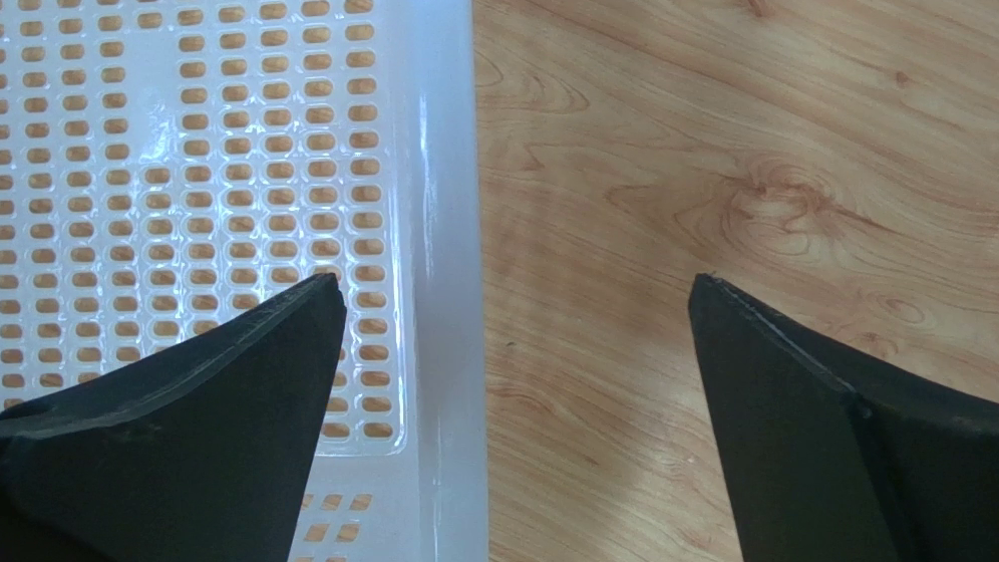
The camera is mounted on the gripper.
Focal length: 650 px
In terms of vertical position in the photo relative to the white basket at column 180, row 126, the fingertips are further down.
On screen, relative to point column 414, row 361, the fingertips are higher.
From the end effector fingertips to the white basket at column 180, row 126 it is 0.167 m.
